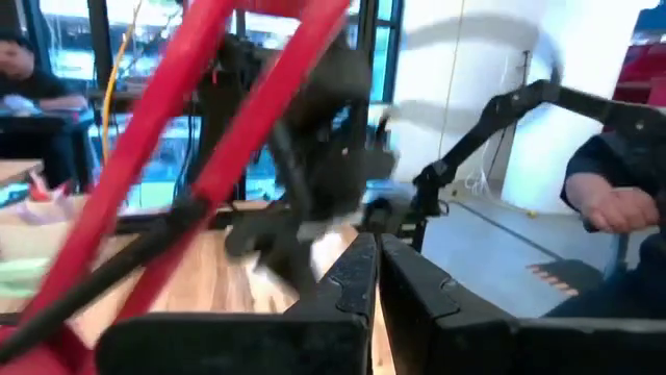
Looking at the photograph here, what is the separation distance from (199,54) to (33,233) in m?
0.601

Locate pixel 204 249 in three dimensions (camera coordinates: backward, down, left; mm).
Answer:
(-698, 122, 273)

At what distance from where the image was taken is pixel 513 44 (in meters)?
3.420

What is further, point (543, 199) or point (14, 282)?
point (543, 199)

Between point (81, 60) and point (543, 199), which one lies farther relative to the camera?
point (543, 199)

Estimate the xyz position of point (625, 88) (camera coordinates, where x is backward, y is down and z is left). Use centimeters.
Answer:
(-341.4, -105.2, -297.0)

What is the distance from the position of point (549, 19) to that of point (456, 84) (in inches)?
35.39

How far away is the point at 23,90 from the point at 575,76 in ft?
12.827

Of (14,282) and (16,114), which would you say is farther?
(16,114)

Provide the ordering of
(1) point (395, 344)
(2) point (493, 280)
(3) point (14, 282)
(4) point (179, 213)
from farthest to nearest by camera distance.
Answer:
(2) point (493, 280), (3) point (14, 282), (4) point (179, 213), (1) point (395, 344)

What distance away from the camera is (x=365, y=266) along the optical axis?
0.260ft

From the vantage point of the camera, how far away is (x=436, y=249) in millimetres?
2314

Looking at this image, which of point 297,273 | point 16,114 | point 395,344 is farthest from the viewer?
point 16,114

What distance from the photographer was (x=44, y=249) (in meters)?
0.541

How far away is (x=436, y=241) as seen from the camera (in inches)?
96.10

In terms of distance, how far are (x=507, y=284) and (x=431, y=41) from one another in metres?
2.281

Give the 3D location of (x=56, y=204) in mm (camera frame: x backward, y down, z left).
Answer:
(-562, 23, 471)

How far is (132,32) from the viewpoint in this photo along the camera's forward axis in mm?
991

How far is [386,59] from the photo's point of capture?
10.443ft

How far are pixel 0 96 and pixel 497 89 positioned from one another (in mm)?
3957

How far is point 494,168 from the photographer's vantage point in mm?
3609

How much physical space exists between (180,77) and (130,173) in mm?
41

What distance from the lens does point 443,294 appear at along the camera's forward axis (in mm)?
66
